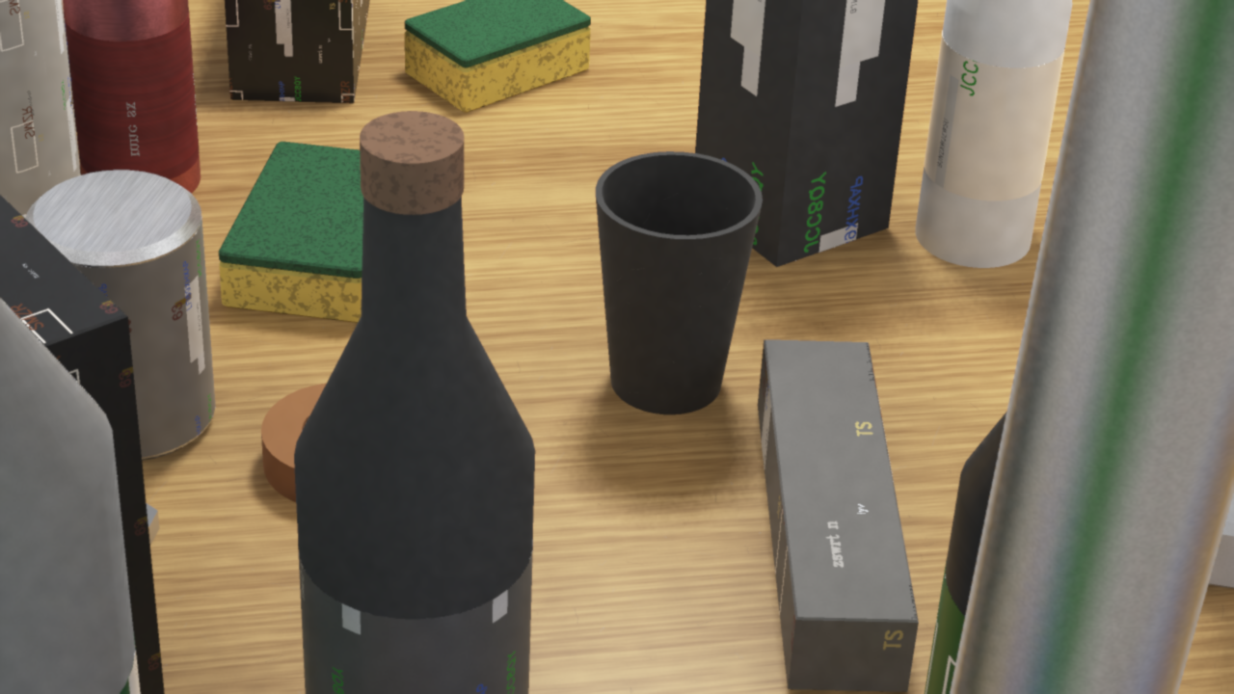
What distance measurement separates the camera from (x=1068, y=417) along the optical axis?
47.1 cm

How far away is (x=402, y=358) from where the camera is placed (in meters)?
0.685

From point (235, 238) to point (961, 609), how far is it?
49.6 centimetres

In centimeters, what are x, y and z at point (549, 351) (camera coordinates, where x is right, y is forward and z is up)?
(-3.2, 109.7, -0.2)

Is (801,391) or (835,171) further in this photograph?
(835,171)

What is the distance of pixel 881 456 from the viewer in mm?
978

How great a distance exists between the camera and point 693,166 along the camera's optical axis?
105.1cm

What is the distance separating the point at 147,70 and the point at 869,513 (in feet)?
1.440

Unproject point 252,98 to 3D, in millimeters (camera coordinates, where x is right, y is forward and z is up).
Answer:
(-203, 1280, 138)

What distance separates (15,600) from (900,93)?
63.9 cm

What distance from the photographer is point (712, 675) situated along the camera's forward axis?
36.19 inches

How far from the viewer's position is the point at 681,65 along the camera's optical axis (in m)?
1.337

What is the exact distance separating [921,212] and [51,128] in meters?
0.435

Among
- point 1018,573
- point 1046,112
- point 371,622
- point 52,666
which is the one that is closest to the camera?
point 1018,573

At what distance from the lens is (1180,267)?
44.1 centimetres

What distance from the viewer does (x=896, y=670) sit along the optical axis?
35.75 inches
